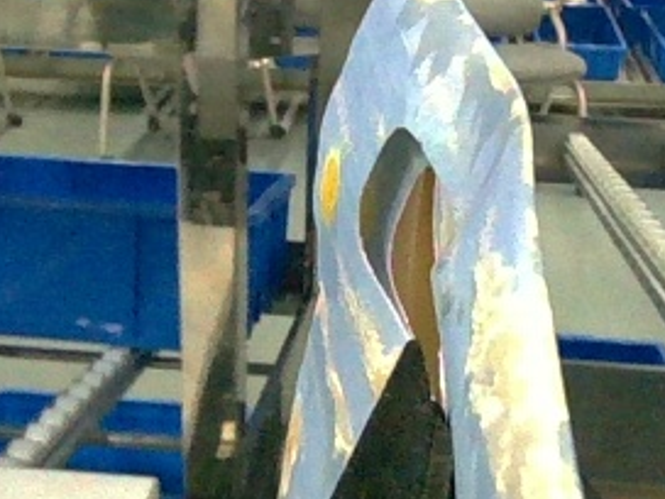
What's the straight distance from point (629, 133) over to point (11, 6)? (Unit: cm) 94.3 cm
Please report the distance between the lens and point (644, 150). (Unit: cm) 132.6 cm
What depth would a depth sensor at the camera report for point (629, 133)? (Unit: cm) 130.2 cm
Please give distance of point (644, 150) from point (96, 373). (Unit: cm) 77.7 cm
